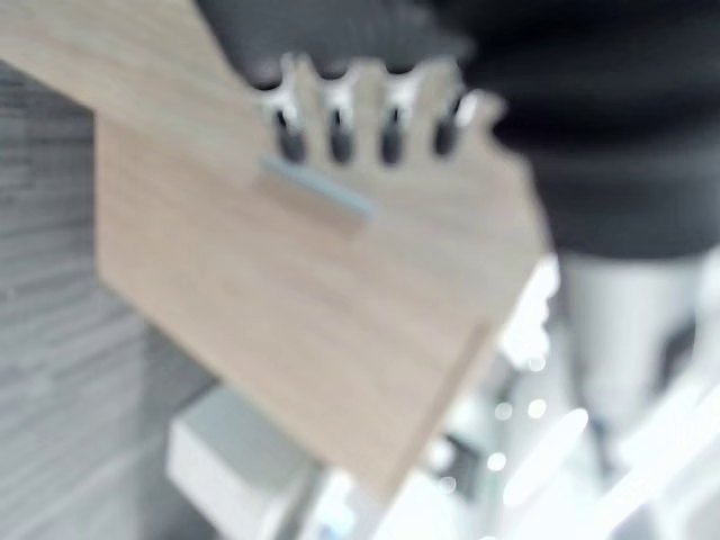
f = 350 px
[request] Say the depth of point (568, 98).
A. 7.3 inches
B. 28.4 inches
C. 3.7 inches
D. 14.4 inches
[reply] C
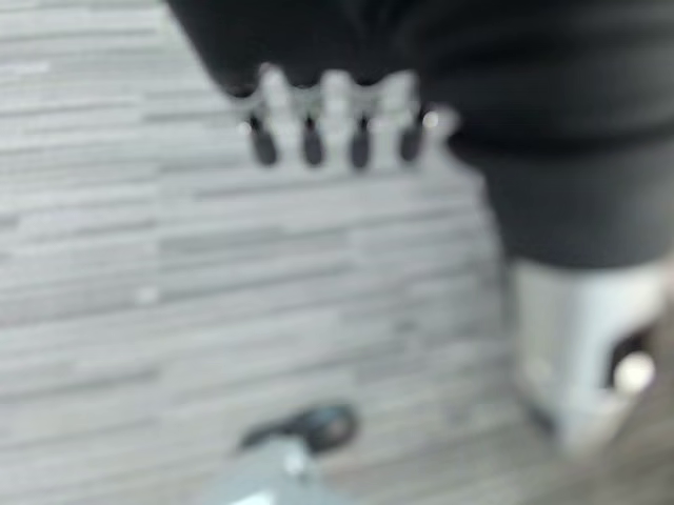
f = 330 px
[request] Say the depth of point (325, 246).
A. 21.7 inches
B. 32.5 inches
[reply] A
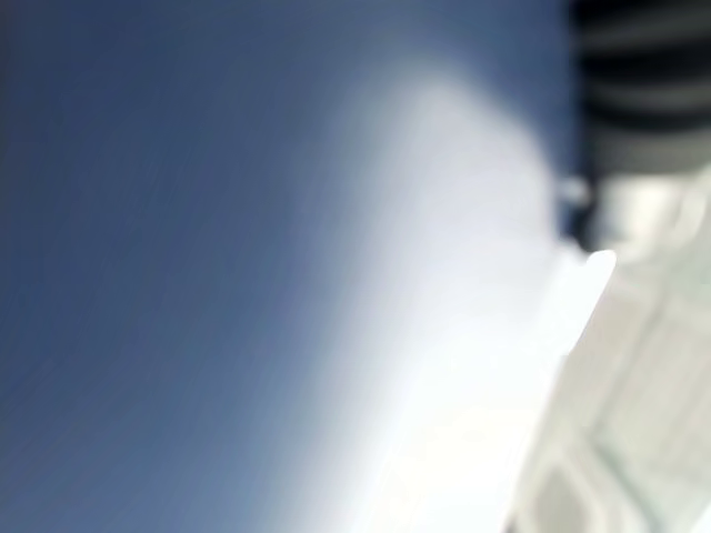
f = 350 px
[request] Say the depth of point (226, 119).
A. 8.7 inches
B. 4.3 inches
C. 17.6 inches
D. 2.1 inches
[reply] B
